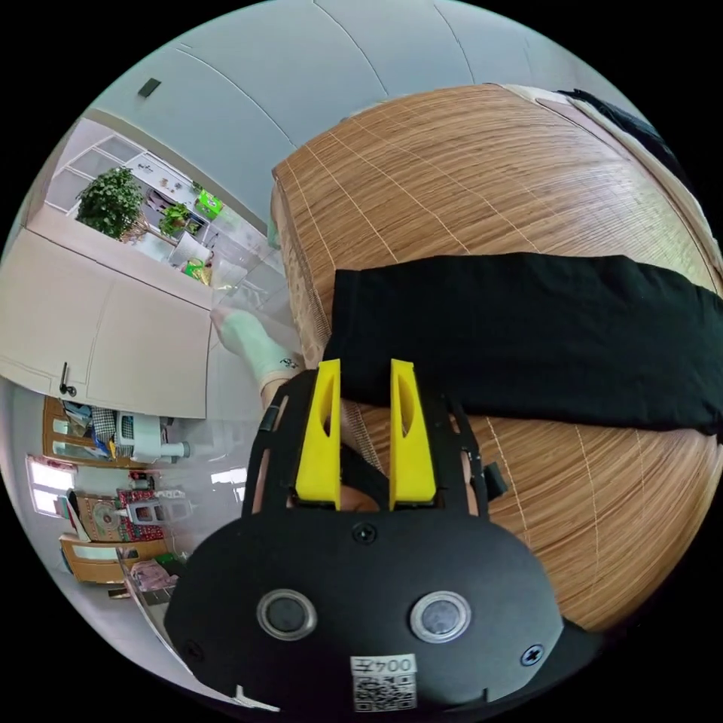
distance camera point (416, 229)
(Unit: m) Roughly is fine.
Approximately 0.26 meters.
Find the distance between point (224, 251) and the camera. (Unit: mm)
Approximately 2250 millimeters.
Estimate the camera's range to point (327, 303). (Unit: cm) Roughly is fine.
Approximately 29 centimeters.
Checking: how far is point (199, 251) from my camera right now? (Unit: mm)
Approximately 1988 millimeters.
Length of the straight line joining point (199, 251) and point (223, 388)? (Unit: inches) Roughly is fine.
Approximately 78 inches.
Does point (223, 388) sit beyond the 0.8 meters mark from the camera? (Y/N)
Y.
